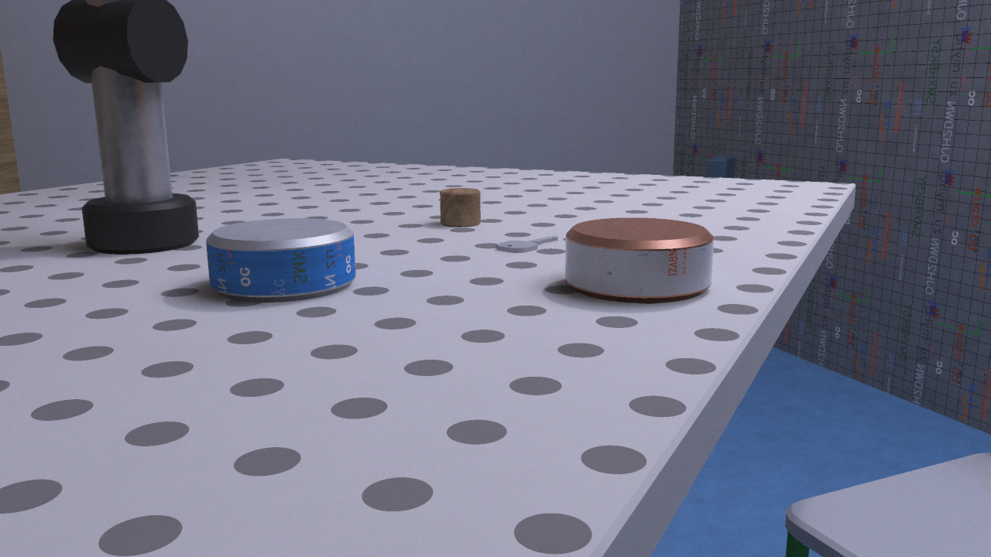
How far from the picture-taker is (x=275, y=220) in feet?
1.719

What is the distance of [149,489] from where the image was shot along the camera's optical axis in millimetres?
253

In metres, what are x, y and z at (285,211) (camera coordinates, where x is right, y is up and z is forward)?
(-0.199, 0.064, 0.792)

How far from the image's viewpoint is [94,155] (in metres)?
2.733

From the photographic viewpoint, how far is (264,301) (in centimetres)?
46.6

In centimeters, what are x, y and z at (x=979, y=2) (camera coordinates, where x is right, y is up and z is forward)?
(133.1, 75.9, 229.7)

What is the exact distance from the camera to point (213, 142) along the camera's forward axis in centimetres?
287.3

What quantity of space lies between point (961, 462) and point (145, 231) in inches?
45.08

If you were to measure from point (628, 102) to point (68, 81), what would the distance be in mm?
2095

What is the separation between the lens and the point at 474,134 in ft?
10.671

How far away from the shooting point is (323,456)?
27.5 centimetres

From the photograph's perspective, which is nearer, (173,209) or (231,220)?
(173,209)

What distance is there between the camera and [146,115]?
0.599m

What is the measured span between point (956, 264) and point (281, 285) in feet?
8.089

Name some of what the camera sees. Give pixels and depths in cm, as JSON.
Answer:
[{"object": "key", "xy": [523, 244], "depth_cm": 60.5}]

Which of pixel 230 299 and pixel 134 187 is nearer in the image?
pixel 230 299

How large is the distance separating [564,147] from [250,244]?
9.970ft

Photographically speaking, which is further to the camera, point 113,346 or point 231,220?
point 231,220
